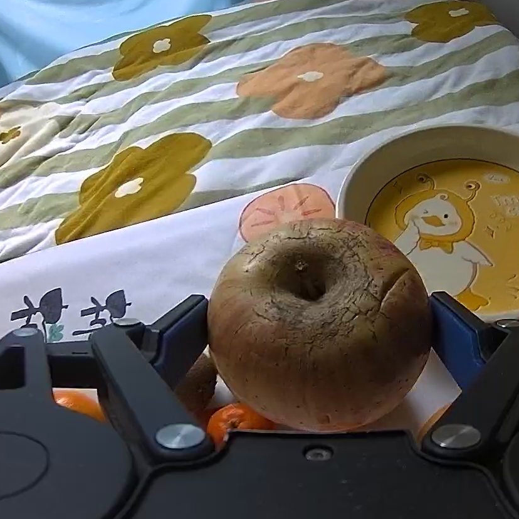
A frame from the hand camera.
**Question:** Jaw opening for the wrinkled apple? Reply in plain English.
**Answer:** That'd be about 6.6 centimeters.

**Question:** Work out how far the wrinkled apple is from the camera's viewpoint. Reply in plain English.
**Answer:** I'd say 11.9 centimeters.

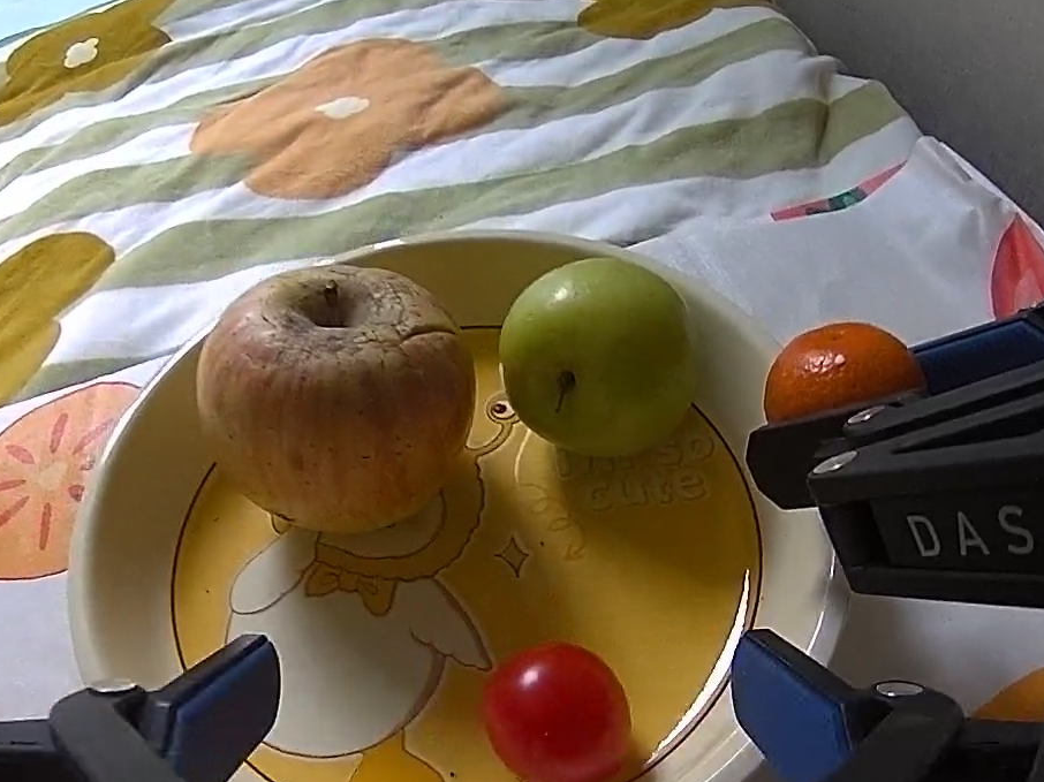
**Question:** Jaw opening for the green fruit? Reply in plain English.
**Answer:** That'd be about 5.1 centimeters.

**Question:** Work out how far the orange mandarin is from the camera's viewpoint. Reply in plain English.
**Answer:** I'd say 17.3 centimeters.

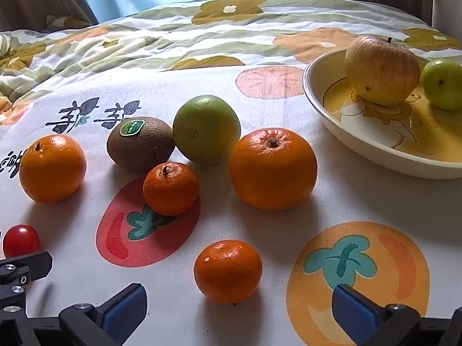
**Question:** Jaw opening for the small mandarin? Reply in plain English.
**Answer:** That'd be about 3.7 centimeters.

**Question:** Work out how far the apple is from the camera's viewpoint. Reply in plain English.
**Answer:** I'd say 23.6 centimeters.

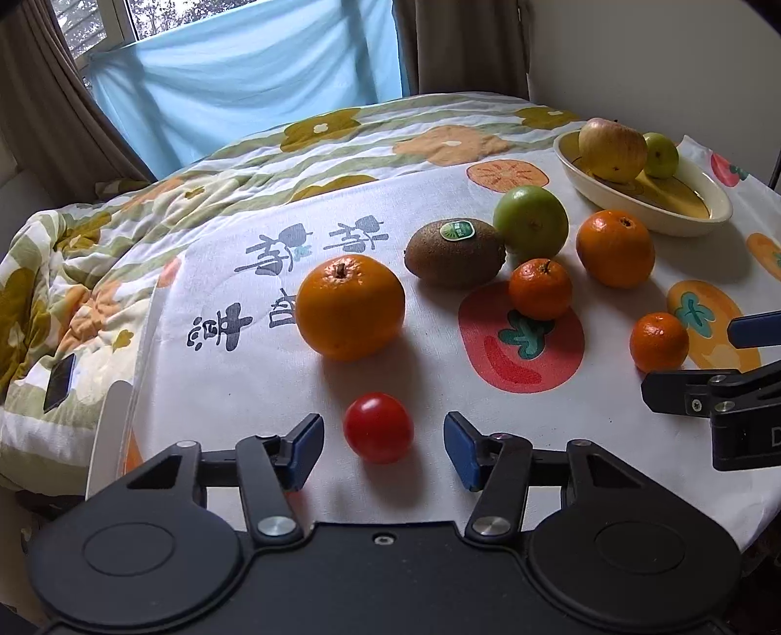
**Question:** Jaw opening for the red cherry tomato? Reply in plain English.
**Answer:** That'd be about 2.8 centimeters.

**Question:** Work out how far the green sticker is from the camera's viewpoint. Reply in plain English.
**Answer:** I'd say 21.4 centimeters.

